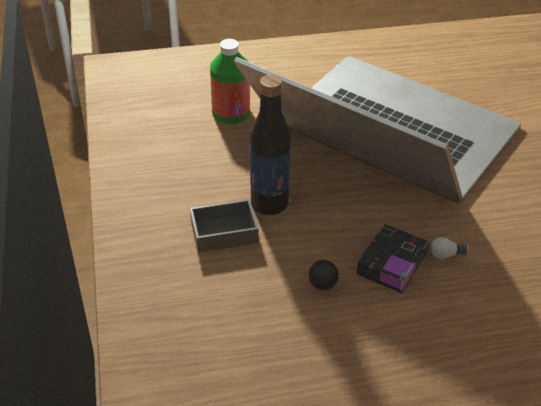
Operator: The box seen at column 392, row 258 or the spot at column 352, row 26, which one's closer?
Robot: The box seen at column 392, row 258
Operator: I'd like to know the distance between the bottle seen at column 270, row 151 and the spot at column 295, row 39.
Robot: Roughly 1.7 ft
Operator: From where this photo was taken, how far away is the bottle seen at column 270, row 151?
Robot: Roughly 4.1 ft
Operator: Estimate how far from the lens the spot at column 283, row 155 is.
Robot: Roughly 4.2 ft
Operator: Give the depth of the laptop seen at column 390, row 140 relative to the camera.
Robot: Roughly 4.1 ft
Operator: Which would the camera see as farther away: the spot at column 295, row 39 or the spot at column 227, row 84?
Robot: The spot at column 295, row 39
